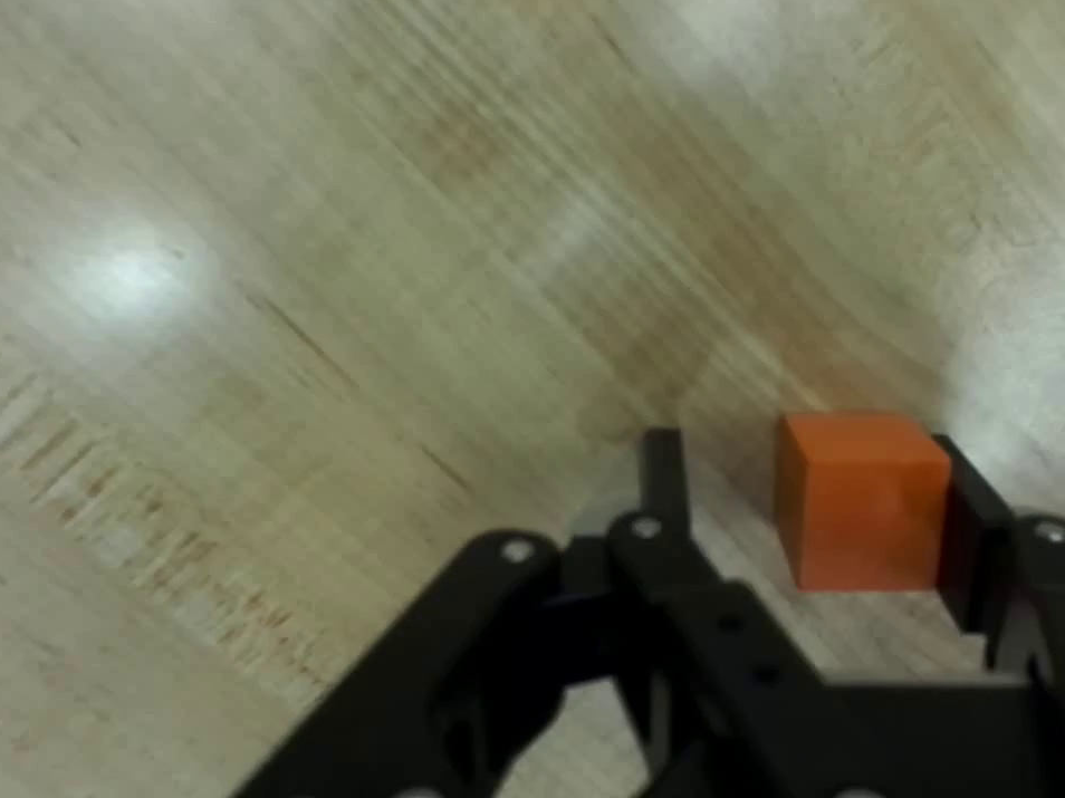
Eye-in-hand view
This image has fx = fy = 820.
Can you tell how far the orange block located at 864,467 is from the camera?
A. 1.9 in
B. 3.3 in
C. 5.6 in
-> C
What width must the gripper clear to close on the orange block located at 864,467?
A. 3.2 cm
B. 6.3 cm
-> A
